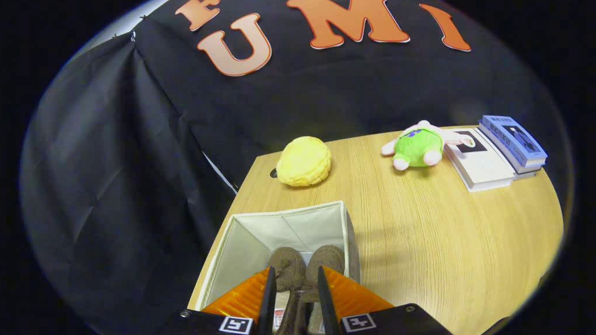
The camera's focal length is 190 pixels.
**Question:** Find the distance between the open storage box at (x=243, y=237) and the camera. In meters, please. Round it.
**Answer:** 0.28 meters

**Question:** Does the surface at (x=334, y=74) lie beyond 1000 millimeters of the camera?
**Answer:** no

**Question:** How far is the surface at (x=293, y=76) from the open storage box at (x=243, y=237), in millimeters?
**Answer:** 638 millimeters

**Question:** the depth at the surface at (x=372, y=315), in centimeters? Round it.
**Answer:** 6 centimeters

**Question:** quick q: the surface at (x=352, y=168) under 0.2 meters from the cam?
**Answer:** no

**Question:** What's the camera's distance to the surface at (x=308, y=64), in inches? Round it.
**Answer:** 23 inches

